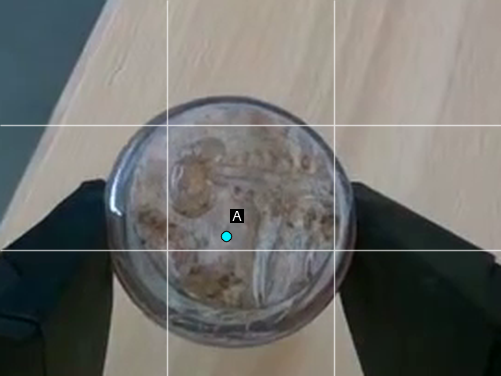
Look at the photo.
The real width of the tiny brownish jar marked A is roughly 4 cm.
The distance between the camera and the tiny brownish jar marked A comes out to 9 cm.
